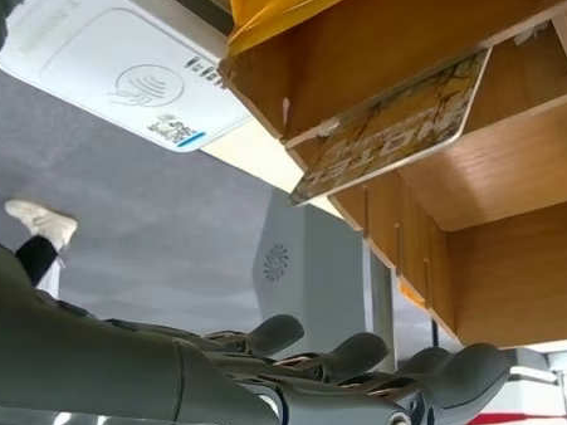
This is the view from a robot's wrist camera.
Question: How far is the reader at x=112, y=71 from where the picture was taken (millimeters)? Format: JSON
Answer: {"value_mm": 246}

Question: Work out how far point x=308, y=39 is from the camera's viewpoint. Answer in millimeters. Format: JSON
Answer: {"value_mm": 205}

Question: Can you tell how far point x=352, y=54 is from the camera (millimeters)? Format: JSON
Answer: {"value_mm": 183}

